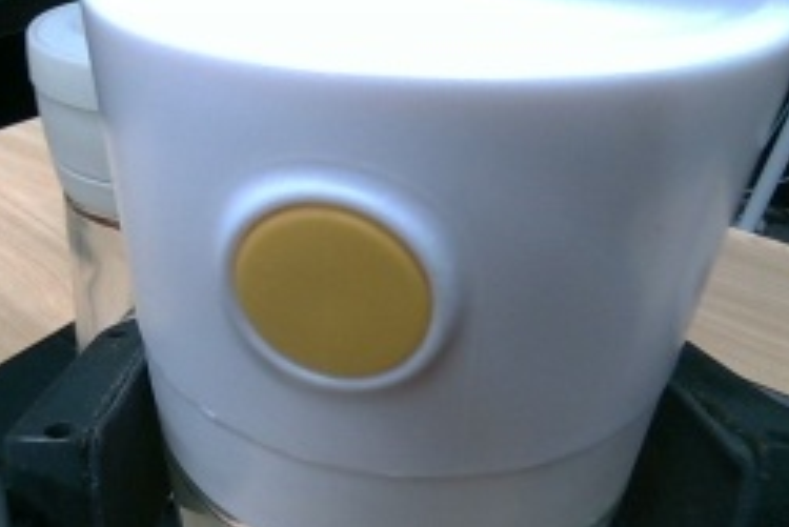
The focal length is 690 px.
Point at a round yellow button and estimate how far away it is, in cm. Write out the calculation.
Pixel: (332, 285)
Opposite edges: (238, 291), (430, 291)
Apparent size = 430 - 238 = 192 px
Actual size ≈ 1.2 cm
Depth = focal length · actual size / apparent size = 690 · 1.2 / 192 = 4.3 cm
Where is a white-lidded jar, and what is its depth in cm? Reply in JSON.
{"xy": [58, 48], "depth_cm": 13.8}
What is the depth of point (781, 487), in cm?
6.3
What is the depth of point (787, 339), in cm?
31.5
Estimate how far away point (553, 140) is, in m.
0.035
